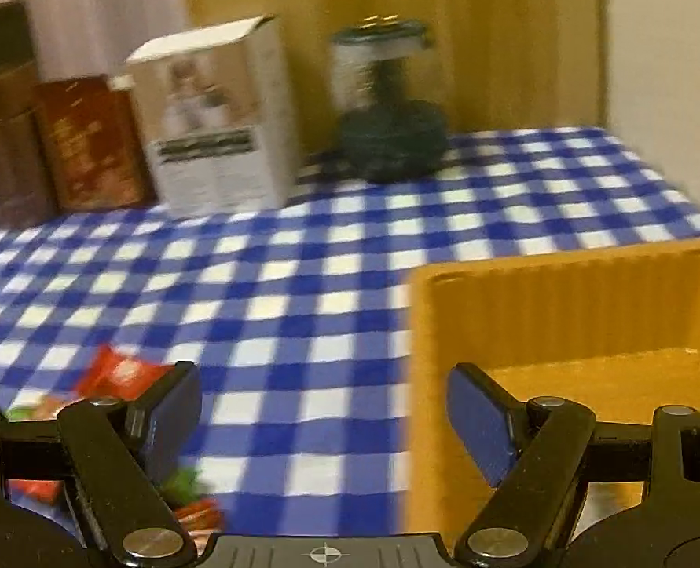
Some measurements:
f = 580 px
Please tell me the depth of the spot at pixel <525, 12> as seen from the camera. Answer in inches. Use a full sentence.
From where the picture was taken, the spot at pixel <525, 12> is about 24.7 inches away.

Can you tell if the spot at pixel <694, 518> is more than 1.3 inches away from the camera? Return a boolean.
True

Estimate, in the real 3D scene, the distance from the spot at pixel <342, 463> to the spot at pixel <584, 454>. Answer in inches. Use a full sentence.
A string stretched from the spot at pixel <342, 463> to the spot at pixel <584, 454> would measure 9.6 inches.

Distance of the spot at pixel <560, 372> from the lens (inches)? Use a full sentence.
In camera coordinates, the spot at pixel <560, 372> has a depth of 13.6 inches.

